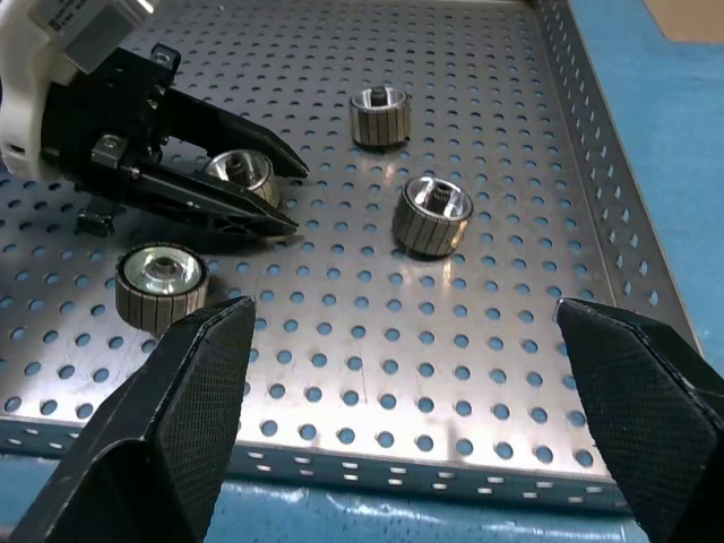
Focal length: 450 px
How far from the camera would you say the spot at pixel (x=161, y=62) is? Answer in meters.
Approximately 0.206 meters
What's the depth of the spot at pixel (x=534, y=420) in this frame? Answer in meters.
Approximately 0.177 meters
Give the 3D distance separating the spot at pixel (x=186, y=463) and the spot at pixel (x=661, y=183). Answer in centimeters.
Approximately 29.0 centimeters
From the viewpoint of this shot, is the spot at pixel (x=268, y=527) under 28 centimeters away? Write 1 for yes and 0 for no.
1
